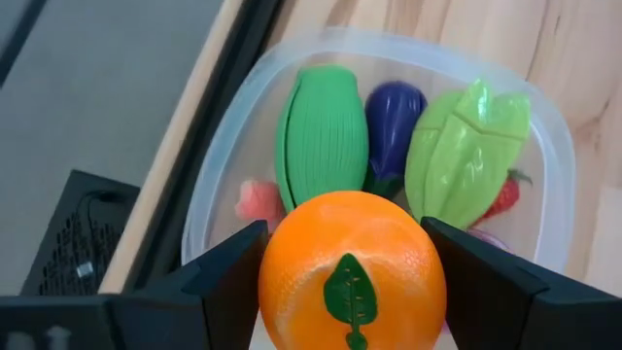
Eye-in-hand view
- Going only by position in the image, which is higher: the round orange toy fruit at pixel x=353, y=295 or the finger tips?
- the finger tips
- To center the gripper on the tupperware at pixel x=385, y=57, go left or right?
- right
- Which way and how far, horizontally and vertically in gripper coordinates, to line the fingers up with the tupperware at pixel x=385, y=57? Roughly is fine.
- 4 cm to the right / 6 cm up
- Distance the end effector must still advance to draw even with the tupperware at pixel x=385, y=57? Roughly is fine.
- 13 cm
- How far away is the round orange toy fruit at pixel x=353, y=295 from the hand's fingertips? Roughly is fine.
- 4 cm
